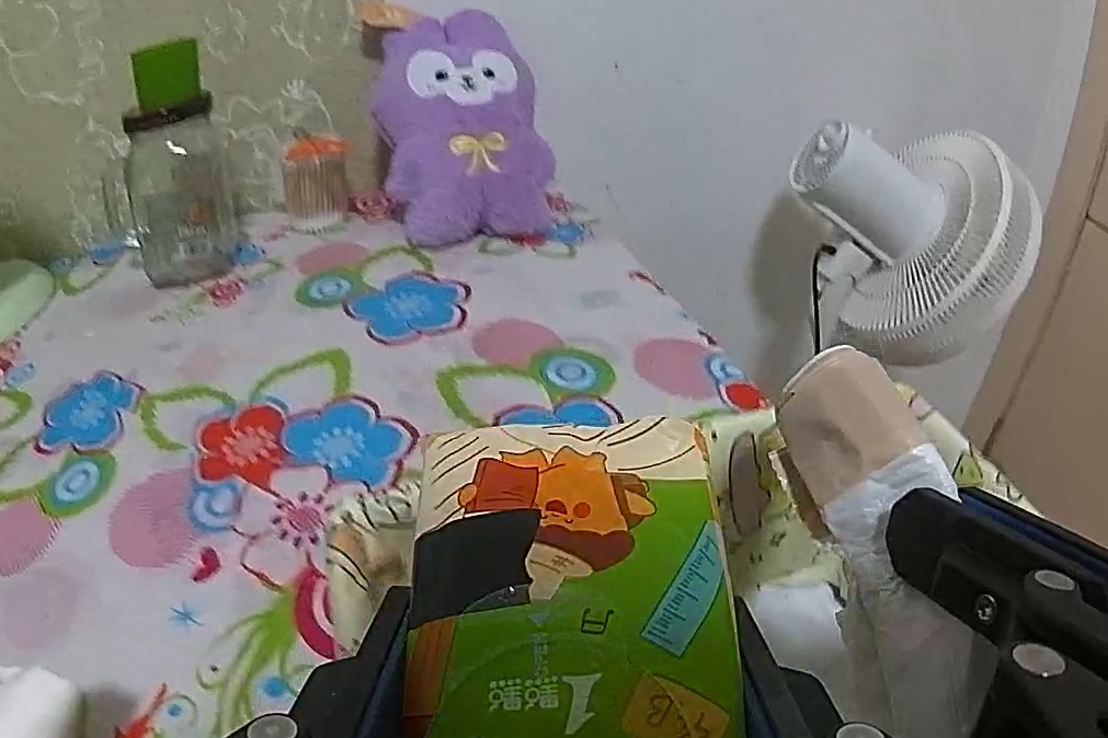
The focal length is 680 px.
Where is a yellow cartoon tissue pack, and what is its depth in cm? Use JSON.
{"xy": [574, 671], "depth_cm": 9.2}
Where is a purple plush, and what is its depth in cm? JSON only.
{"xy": [453, 103], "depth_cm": 47.9}
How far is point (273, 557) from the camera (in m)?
0.268
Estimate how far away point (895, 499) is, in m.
0.127
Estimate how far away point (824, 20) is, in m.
0.633
